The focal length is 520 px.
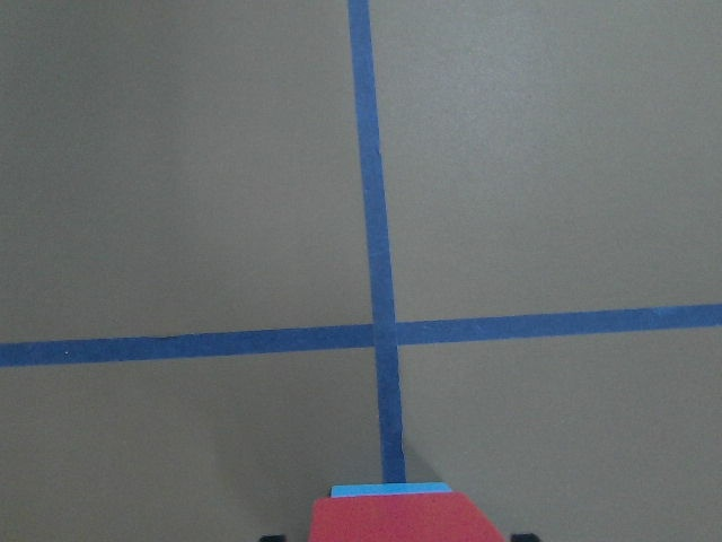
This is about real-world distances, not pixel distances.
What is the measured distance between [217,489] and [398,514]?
0.314 feet

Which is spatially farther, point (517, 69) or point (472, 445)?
point (517, 69)

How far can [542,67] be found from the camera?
24.9 centimetres

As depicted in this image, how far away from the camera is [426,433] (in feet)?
0.740

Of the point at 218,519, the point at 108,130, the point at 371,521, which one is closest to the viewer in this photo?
the point at 371,521

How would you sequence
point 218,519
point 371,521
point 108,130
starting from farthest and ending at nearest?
point 108,130 → point 218,519 → point 371,521

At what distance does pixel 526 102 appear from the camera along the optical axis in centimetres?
24.7

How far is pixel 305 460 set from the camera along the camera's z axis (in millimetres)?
223

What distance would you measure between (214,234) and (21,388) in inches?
4.13

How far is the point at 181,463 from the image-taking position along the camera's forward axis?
22.1 centimetres

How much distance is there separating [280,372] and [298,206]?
0.074 meters

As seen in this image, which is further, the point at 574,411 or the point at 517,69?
the point at 517,69

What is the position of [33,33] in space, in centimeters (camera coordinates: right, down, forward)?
(-15.5, -11.3, 24.6)

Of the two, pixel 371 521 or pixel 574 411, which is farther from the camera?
pixel 574 411

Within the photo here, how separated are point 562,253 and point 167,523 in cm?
20.7

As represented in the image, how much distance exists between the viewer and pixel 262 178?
0.239 metres

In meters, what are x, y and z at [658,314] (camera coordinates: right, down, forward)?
(0.133, 0.018, 0.235)

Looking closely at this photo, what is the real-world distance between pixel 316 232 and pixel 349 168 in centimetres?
3.3

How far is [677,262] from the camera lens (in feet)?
0.782

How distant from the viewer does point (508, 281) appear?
0.235 m

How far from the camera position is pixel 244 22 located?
0.249 meters

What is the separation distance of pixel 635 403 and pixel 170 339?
205 mm

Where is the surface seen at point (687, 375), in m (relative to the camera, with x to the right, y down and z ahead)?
(0.145, 0.045, 0.231)
